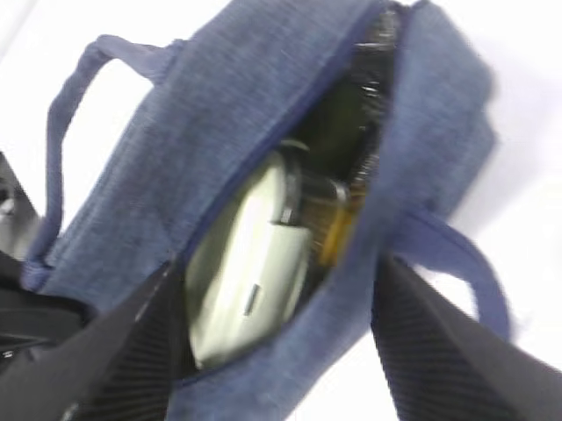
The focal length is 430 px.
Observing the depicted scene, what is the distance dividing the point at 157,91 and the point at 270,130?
4.6cm

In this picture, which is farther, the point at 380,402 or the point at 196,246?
the point at 380,402

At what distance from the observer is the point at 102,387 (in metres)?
0.066

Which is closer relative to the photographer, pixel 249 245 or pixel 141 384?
pixel 141 384

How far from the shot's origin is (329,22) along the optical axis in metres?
0.164

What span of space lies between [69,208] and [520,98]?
1.575ft

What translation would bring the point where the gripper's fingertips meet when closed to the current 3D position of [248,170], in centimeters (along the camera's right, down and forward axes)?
(-1.4, -3.6, 6.4)

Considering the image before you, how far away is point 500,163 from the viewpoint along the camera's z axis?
11.26 inches

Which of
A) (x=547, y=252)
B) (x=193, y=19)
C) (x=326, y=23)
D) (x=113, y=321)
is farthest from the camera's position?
(x=193, y=19)

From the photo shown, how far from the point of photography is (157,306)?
94mm

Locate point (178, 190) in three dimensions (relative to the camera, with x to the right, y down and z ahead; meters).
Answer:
(-0.045, -0.002, 0.185)

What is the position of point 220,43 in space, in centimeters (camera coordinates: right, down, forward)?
(-2.3, -5.7, 16.3)

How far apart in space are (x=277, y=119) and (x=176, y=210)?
0.061m

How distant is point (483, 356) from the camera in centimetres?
7.3

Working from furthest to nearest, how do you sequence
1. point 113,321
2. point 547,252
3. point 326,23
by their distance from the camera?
1. point 547,252
2. point 326,23
3. point 113,321

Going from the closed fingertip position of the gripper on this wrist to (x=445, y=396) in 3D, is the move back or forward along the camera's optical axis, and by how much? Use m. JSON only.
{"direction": "back", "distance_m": 0.047}

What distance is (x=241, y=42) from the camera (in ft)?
0.537

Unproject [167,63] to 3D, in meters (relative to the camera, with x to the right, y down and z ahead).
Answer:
(-0.043, -0.049, 0.162)

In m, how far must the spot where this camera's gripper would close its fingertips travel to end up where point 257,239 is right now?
0.083

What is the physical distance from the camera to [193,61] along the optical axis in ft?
0.530

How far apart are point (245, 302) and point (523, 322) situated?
0.182 meters

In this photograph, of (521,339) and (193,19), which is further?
(193,19)

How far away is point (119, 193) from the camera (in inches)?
6.98

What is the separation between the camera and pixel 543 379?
0.215ft

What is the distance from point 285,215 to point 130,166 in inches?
2.86

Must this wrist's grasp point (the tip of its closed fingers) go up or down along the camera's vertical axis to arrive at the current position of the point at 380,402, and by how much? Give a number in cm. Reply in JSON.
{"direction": "down", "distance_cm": 12.0}

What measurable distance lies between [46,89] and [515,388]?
0.631 m
